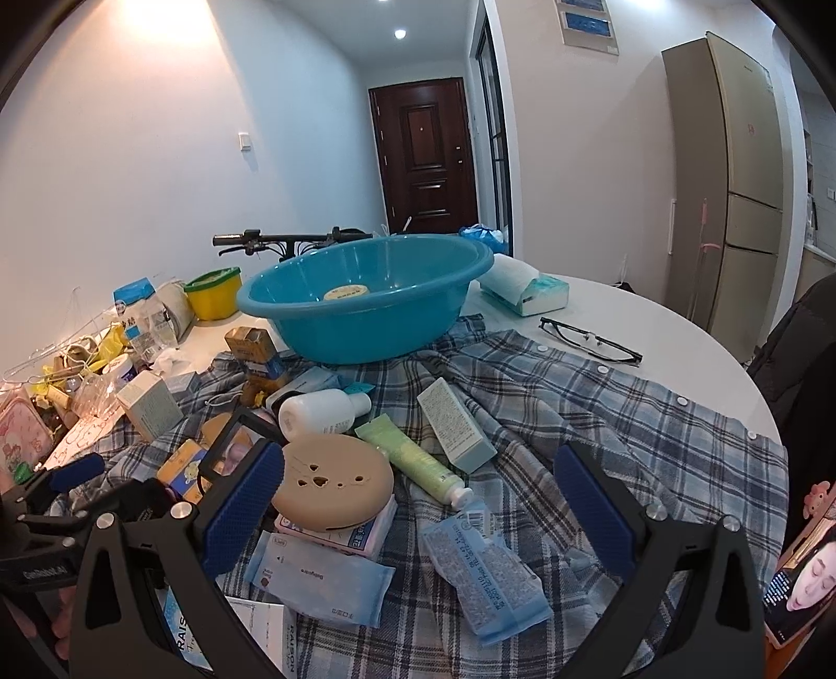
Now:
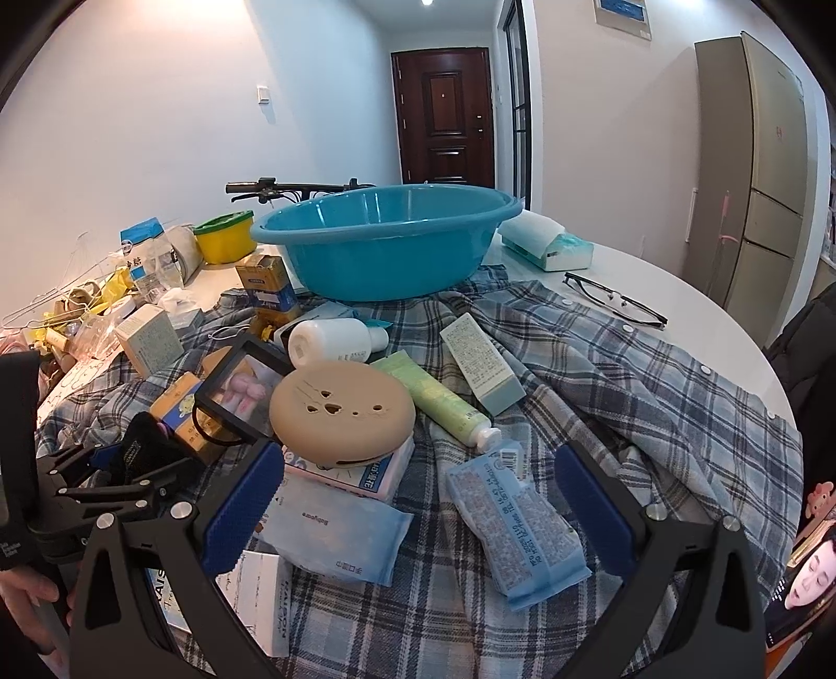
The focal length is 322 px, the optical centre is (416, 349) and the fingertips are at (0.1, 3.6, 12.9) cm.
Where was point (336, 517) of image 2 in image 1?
[330, 572]
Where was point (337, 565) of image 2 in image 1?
[333, 612]
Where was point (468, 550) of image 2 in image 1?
[444, 597]
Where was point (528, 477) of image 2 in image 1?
[495, 532]
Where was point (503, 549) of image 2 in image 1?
[470, 597]
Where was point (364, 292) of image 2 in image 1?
[348, 357]
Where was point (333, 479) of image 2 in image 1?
[326, 540]
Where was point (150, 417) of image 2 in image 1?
[158, 483]
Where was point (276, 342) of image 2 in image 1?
[268, 409]
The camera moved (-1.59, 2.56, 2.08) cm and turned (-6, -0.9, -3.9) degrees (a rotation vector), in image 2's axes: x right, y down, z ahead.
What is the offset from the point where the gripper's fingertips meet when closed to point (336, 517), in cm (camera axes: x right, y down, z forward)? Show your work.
Same point in image 1: (330, 572)
Lens distortion: too large to triangulate
Depth by eye ≈ 13.8 cm
Right of the camera ≈ -3.9 cm
Down from the camera ≈ 8.2 cm
From the fingertips = (right, down, depth) - fingertips = (-3.9, 8.2, 13.8) - (0.1, 3.6, 12.9) = (-4.0, 4.6, 0.9) cm
If I closed now, would that point be between the fingertips? no
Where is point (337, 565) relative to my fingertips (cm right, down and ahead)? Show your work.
Same point in image 1: (333, 612)
Lens distortion: too large to triangulate
Depth by eye ≈ 12.1 cm
Right of the camera ≈ -3.6 cm
Down from the camera ≈ 10.0 cm
From the fingertips = (right, down, depth) - fingertips = (-3.6, 10.0, 12.1) - (0.1, 3.6, 12.9) = (-3.7, 6.4, -0.8) cm
If I closed now, would that point be between the fingertips? no
